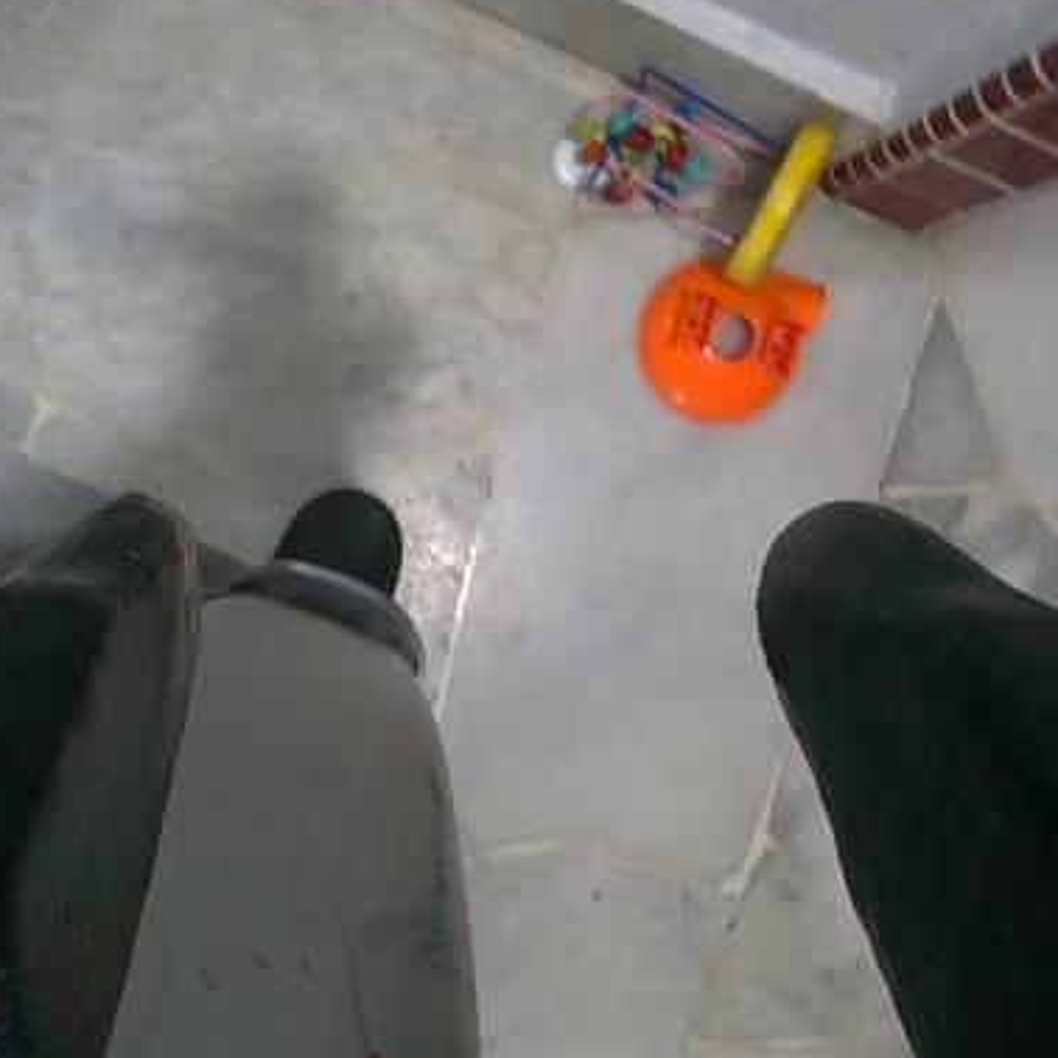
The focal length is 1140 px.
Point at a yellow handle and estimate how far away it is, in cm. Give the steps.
Pixel: (799, 169)
Edge pixels: (738, 284), (825, 121)
Span in the image = √((825 − 738)² + (284 − 121)²) = 185 px
Physical span ≈ 8.4 cm
Distance from the camera = focal length × physical span ÷ span in the image = 1140 × 8.4 ÷ 185 = 51.8 cm
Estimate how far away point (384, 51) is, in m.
0.613
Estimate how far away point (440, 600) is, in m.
0.630
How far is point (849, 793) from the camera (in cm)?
8.5
